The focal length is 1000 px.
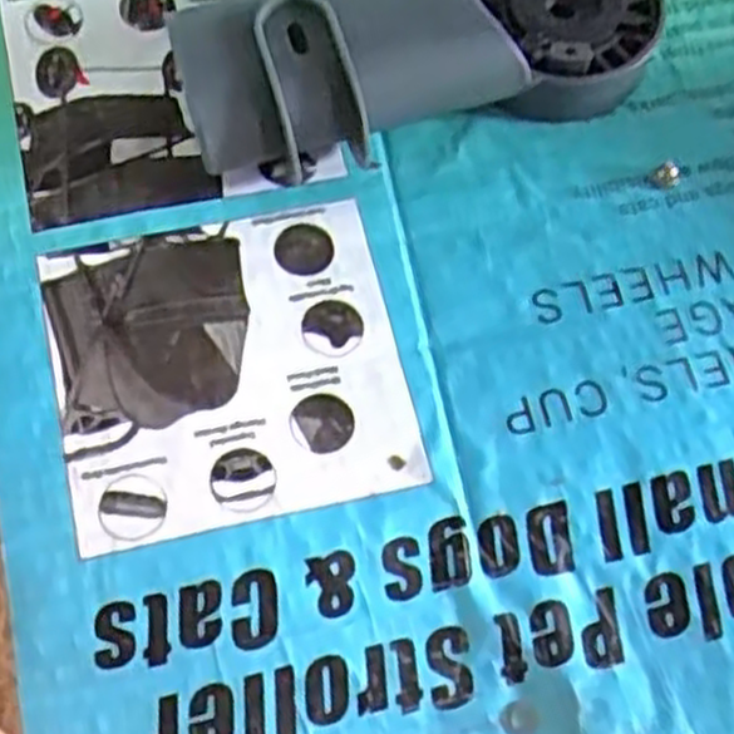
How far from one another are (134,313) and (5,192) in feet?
0.21

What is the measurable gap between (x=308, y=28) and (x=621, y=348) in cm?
14.0

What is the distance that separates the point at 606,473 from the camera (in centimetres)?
30.3

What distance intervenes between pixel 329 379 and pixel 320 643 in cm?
8.0

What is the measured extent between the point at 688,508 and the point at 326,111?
0.552 ft

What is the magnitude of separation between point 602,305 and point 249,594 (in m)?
0.14

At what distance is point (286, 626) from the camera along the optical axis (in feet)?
0.92

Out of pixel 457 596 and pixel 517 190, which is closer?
pixel 457 596

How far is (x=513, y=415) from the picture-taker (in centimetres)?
30.9

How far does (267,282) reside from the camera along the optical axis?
0.32m

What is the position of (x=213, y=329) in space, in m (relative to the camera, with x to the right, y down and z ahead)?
(-0.048, -0.012, 0.312)

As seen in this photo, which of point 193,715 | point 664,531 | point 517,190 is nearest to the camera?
point 193,715

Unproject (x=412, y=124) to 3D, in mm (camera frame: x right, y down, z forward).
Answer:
(15, -82, 338)

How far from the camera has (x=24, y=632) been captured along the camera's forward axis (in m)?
0.28

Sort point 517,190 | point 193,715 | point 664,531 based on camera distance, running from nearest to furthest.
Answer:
point 193,715 < point 664,531 < point 517,190

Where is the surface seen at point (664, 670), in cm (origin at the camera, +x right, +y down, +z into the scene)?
(8.4, 8.6, 28.4)

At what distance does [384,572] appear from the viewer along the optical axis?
0.957ft

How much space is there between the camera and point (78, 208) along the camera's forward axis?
32.7 cm

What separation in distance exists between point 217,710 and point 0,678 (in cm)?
6.0

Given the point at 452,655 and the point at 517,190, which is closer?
the point at 452,655

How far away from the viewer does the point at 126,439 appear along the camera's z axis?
0.30m

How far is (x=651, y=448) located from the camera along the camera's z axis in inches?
12.00

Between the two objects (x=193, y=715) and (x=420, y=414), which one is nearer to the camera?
(x=193, y=715)
